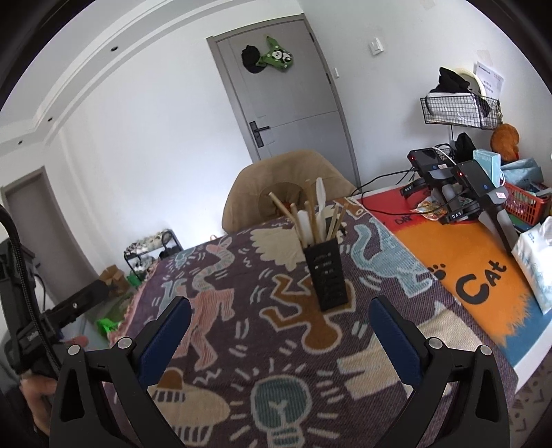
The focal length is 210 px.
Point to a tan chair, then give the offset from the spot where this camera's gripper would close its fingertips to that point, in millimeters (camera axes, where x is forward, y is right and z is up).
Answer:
(293, 186), offset (676, 54, 233)

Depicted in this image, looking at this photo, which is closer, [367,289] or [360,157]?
[367,289]

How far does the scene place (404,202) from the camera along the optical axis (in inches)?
20.21

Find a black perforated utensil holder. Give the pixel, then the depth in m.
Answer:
[328,276], 0.280 m

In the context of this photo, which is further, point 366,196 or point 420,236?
point 366,196

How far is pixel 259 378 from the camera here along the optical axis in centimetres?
24.0

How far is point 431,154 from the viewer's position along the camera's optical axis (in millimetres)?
409

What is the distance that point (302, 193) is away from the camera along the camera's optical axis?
788 mm

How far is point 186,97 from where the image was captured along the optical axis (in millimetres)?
1384

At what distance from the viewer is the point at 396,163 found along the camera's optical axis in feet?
3.516

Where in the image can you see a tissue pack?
[536,262]

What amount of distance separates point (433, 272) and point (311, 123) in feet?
5.391

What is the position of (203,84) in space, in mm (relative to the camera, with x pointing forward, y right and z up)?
(1347, -635, 1268)

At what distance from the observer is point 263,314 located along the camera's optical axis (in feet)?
1.139

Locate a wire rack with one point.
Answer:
(459,110)

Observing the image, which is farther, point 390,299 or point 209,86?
point 209,86

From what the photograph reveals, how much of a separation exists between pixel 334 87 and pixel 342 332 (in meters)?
1.841

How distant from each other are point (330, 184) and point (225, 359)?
24.44 inches

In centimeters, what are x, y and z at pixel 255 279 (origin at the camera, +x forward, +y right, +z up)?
(43.7, -5.1, -8.8)

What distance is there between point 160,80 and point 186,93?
0.320m

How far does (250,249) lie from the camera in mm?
555

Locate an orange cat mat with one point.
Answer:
(466, 272)

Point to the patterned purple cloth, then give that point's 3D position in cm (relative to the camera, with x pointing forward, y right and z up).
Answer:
(248,296), at (39.7, -5.9, -11.5)
